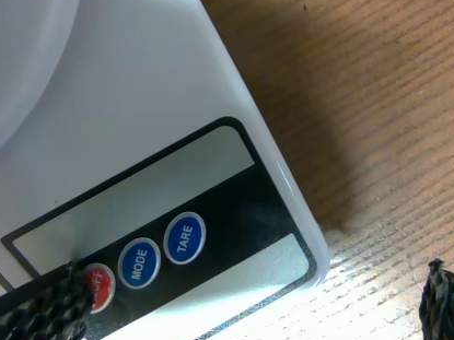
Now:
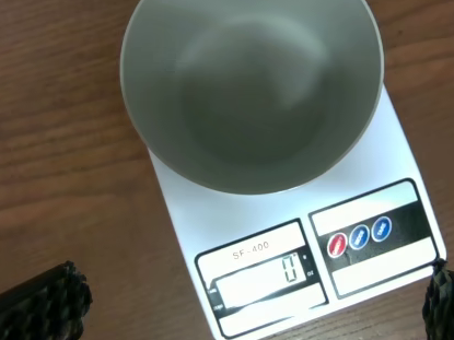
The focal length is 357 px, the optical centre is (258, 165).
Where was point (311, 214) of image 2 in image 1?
[9, 240]
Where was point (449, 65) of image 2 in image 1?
out of view
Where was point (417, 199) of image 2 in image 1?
[252, 162]
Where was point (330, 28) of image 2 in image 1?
out of view
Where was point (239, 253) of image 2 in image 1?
out of view
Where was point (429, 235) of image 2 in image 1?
[289, 232]
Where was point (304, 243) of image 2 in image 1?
hidden
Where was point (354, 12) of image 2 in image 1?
out of view
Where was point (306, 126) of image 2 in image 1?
out of view
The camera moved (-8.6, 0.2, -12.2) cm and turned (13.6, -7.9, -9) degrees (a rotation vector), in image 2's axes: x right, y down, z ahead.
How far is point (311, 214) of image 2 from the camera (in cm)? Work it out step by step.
In image 1: (9, 240)
Lens distortion: small
With the camera's turn undone = (9, 240) rotated by (-13.6, 7.9, 9) degrees = (48, 287)
Disparity in x = 48 - 311 = -263 px
Pixels from centre = 48 - 258 = -210 px
Depth = (focal length * move right - pixels from centre * move ahead) / disparity = (357 * (-8.6) - (-210) * (-12.2)) / (-263) = (-3070.2 - 2562) / (-263) = -5632.2 / (-263) = 21.4 cm
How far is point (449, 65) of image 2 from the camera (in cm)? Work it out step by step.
In image 1: out of view, so can't triangulate
Depth by eye: about 24.5 cm
